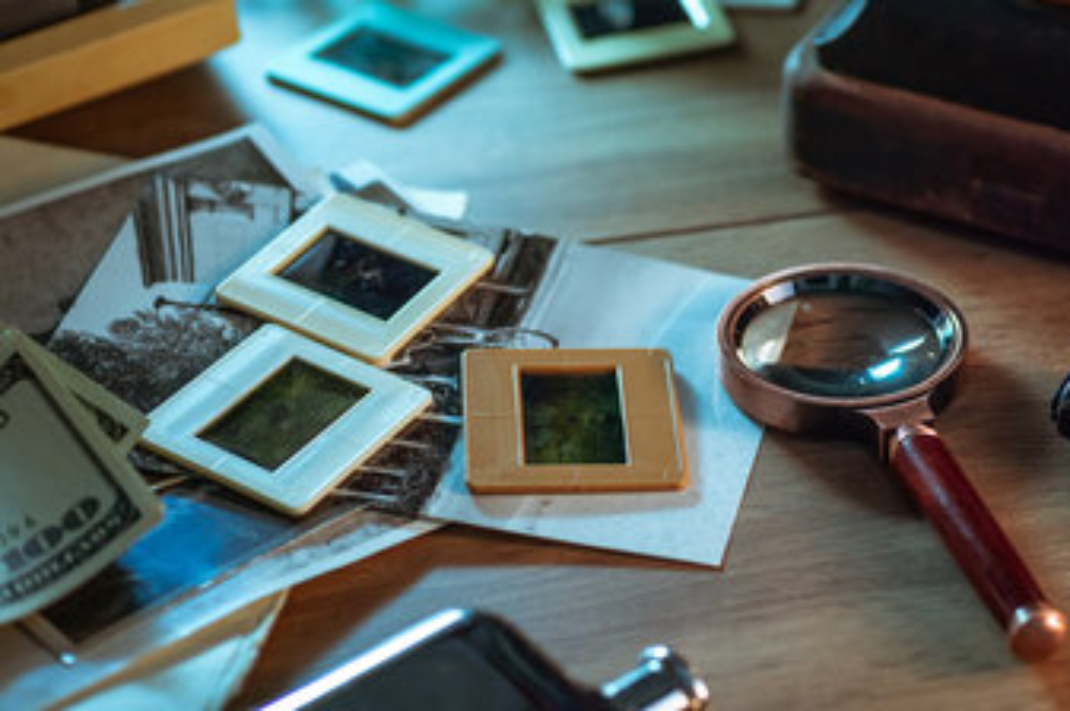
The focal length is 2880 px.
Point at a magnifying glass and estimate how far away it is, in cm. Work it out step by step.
Position in the image: (881, 398)
Edges: (776, 274), (1062, 639)
Span in the image = √((1062 - 776)² + (639 - 274)²) = 464 px
True span ≈ 10.7 cm
Distance = focal length · true span / span in the image = 2880 · 10.7 / 464 = 66.4 cm
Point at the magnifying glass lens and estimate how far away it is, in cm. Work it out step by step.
Position in the image: (846, 344)
Edges: (738, 344), (954, 344)
Span in the image = 954 - 738 = 216 px
True span ≈ 5.0 cm
Distance = focal length · true span / span in the image = 2880 · 5.0 / 216 = 66.7 cm
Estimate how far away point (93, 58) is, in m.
0.77
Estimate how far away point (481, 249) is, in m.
0.71
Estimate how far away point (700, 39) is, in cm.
81.8
